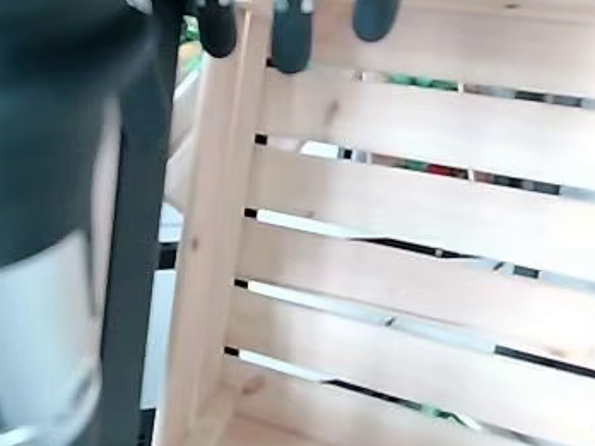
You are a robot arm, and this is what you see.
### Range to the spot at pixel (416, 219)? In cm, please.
44.7 centimetres.

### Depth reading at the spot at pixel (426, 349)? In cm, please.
46.4 centimetres.

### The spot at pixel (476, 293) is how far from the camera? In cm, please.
45.2 centimetres.

